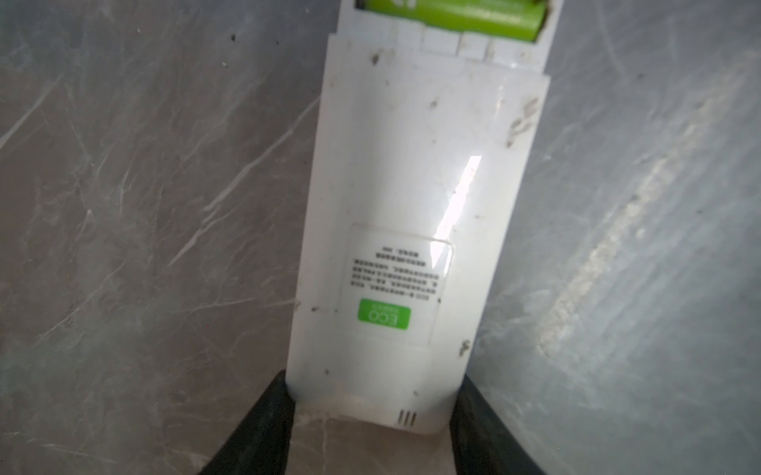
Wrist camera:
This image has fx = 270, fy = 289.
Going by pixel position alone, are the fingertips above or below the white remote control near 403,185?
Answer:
below
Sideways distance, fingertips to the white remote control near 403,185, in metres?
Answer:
0.009 metres to the right
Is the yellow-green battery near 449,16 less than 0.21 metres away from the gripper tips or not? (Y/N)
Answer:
Y
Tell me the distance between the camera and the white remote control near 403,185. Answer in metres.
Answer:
0.070 metres
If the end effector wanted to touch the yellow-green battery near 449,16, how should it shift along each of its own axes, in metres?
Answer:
0.020 metres to the right, 0.103 metres up and 0.018 metres forward
